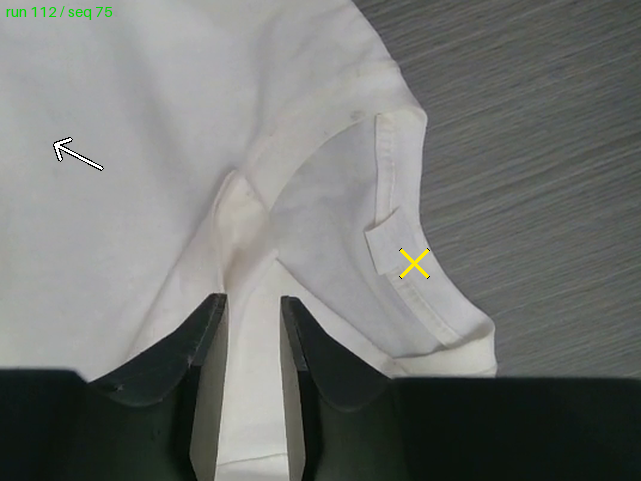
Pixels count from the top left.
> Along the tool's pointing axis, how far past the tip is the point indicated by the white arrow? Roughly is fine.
12 centimetres
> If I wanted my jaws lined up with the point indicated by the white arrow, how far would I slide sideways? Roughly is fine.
Left by 11 centimetres
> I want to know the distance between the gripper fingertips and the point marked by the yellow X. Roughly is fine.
15 centimetres
